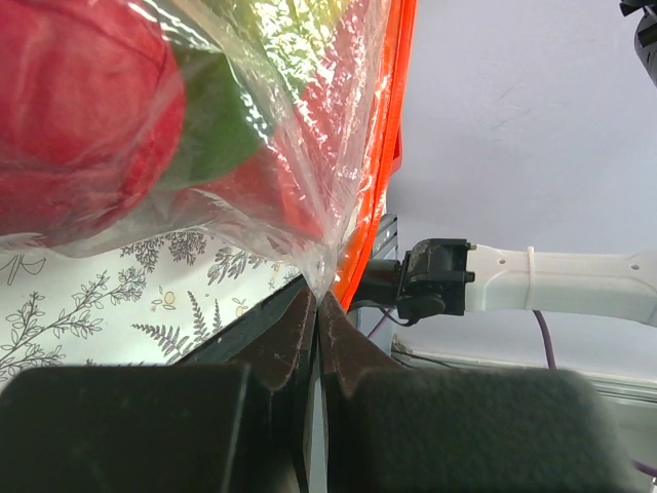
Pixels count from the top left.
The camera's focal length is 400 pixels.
Operator: Range to pixel x=414, y=65?
Robot: ~68.7 centimetres
Operator: Range to pixel x=258, y=214?
Robot: ~11.4 centimetres
Operator: Range to pixel x=525, y=179?
Robot: ~67.7 centimetres
Operator: Range to pixel x=517, y=106?
Robot: ~65.1 centimetres
Operator: Range to pixel x=262, y=156?
Robot: ~10.1 centimetres
Operator: Range to pixel x=84, y=424?
Robot: ~3.0 centimetres
Operator: Give me the range from the camera to pixel x=412, y=332.
Robot: ~83.4 centimetres
Operator: Using depth, how far is pixel x=84, y=424 from pixel x=258, y=214?
Robot: ~8.7 centimetres
